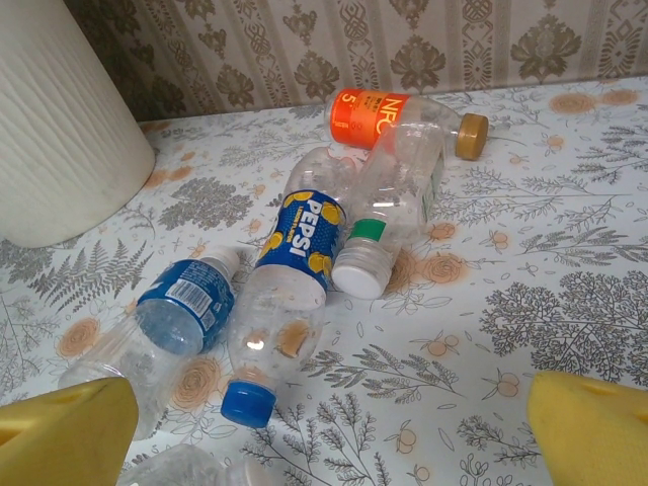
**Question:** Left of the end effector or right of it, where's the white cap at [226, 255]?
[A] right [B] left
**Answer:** [B]

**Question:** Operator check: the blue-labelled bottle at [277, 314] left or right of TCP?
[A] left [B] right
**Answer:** [A]

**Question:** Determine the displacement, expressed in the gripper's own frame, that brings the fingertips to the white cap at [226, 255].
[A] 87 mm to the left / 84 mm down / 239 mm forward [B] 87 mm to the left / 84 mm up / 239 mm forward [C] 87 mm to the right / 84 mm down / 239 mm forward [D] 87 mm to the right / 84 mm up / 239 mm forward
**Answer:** [A]

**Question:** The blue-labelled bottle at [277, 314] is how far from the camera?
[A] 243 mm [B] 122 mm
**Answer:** [A]

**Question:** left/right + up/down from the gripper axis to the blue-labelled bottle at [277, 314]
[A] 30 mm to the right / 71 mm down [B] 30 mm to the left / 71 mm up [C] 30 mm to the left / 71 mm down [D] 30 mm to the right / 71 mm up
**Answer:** [C]

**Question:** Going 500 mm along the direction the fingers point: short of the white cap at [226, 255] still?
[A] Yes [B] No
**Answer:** [B]

